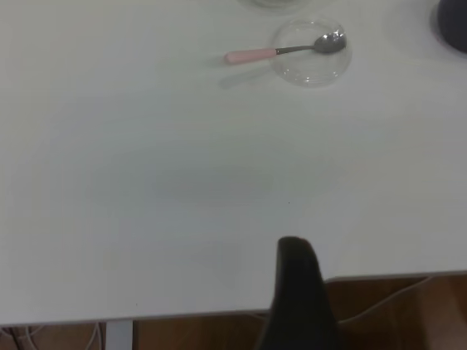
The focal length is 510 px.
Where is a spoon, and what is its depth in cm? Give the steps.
Position in the image: (333, 42)
Opposite edges: (229, 62), (346, 39)
Span in pixels = sqrt((346 - 229)^2 + (62 - 39)^2) = 119 px
Physical span ≈ 13.3 cm
Depth = focal length * physical span / span in pixels = 510 * 13.3 / 119 = 57.0 cm
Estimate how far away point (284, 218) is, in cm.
48.5
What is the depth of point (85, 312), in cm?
45.2
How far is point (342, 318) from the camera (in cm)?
119.8
